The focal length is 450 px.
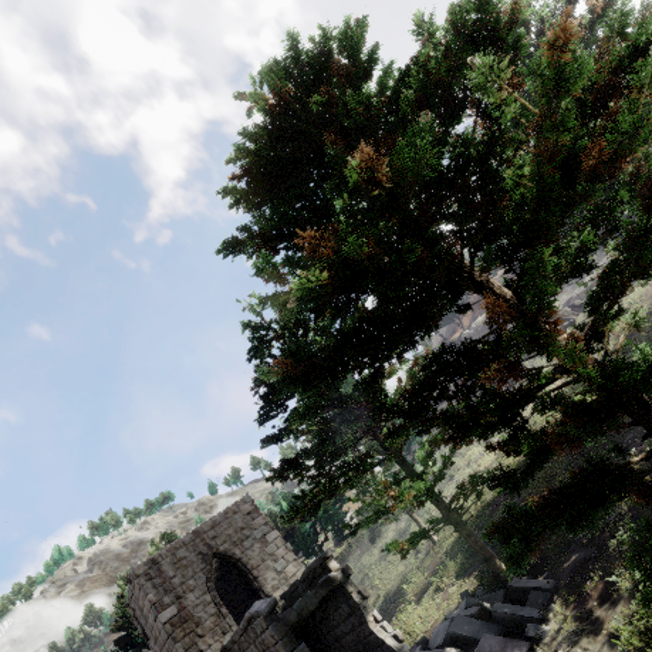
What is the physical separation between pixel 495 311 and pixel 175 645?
62.2 ft

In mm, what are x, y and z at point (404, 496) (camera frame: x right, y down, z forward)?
(1769, 3966, 10386)

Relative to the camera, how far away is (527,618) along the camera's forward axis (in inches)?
384

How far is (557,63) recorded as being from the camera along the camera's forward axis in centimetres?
317

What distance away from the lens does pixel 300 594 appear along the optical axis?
57.4 feet

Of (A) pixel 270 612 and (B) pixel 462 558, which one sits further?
(B) pixel 462 558

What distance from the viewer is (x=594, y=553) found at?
10.1 m

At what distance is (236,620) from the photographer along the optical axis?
2222 cm

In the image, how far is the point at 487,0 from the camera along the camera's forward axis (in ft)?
14.0

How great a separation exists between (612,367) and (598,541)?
357 inches

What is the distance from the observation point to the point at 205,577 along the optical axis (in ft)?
59.6

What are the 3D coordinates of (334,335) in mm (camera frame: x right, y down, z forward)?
(77, 127, 5051)

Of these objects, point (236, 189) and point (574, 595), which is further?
point (574, 595)

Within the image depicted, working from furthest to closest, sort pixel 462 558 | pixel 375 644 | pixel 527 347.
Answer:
pixel 462 558 > pixel 375 644 > pixel 527 347

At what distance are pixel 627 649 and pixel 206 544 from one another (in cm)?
1632

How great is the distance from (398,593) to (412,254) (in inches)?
883

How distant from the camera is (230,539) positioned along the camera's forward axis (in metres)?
19.7

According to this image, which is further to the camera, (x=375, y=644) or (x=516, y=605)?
(x=375, y=644)

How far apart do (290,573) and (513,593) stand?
37.4 ft

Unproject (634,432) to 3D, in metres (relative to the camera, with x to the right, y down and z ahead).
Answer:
(8.97, 3.17, 13.54)

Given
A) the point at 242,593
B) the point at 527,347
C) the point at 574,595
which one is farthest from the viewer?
the point at 242,593

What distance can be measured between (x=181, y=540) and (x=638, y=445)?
56.2 feet

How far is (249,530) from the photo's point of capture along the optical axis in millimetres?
20250
